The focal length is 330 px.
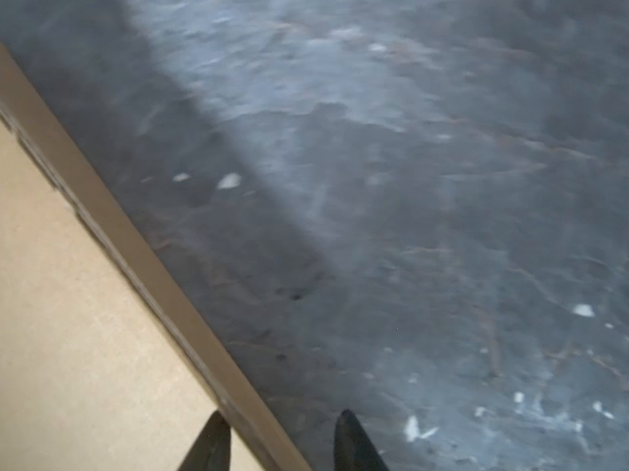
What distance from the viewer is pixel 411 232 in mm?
122

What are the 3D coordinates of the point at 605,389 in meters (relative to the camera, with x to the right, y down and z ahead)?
(0.110, 0.055, 0.138)

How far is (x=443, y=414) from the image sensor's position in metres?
0.132

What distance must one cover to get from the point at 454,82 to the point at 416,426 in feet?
0.389

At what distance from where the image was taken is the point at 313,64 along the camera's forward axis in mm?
110

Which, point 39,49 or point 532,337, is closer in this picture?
point 39,49

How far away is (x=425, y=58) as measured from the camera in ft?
0.376

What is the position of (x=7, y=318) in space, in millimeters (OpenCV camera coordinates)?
(-109, 27, 107)

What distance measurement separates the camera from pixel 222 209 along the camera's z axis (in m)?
0.113

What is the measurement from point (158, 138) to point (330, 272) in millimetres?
74

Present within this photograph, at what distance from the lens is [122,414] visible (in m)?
0.115

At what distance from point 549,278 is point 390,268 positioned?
59 mm

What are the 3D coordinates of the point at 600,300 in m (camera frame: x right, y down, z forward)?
(0.104, 0.022, 0.133)

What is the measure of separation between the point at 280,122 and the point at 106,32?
6.2 centimetres

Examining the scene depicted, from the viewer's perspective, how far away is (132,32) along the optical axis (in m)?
0.102

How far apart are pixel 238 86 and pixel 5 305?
108 mm

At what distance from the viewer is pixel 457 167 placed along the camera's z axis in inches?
4.75

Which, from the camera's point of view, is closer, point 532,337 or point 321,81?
point 321,81

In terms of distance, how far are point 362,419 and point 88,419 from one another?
102 mm

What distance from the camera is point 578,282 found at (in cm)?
13.1

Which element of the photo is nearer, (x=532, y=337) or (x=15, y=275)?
(x=15, y=275)
